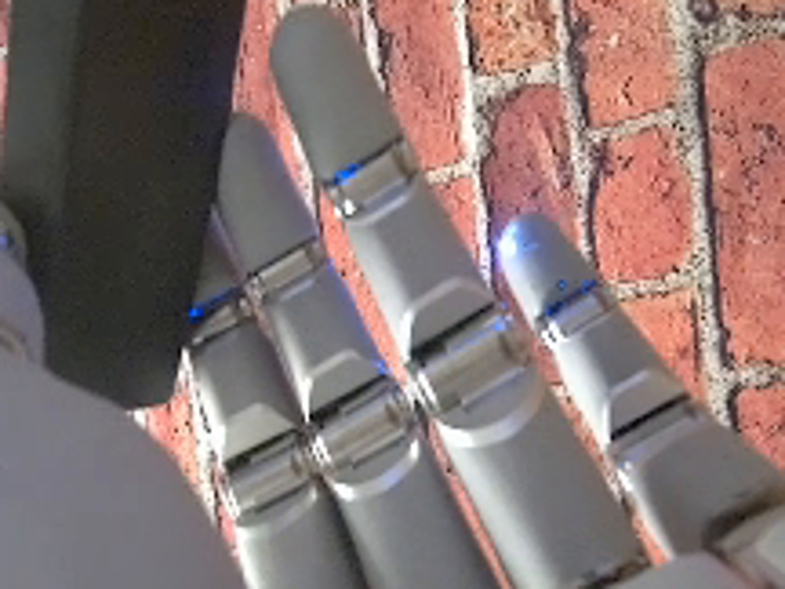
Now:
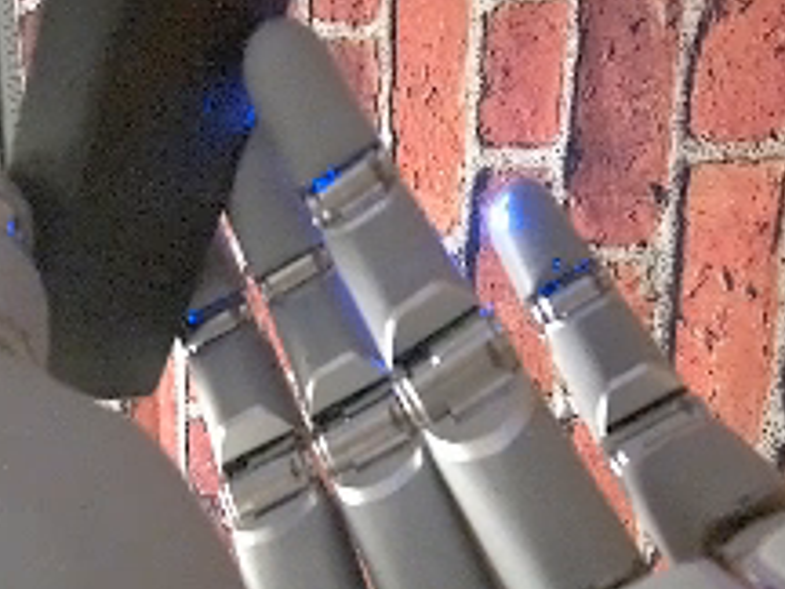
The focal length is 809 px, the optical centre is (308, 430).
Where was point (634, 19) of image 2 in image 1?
[532, 187]
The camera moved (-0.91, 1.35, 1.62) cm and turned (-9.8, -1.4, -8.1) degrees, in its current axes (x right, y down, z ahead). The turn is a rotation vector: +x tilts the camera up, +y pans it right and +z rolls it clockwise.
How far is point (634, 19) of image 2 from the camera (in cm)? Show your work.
Same point in image 1: (532, 187)
Lens distortion: small, but non-square pixels can throw off triangulation
Estimated depth ≈ 50.6 cm
